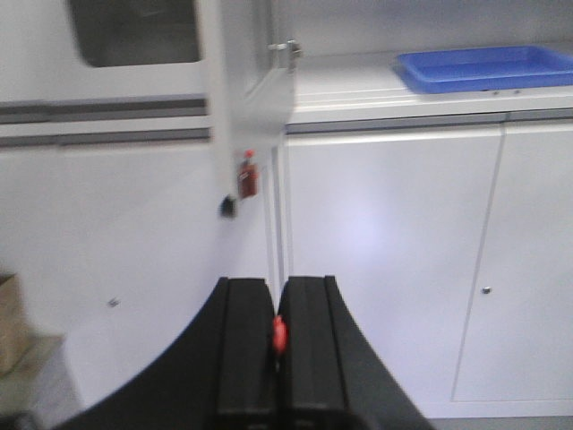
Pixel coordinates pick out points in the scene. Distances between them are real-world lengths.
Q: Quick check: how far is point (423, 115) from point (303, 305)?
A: 32.1 inches.
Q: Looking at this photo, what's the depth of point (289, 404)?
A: 2.9 inches.
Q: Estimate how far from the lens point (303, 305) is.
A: 3.9 inches.
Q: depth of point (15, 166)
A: 35.9 inches.
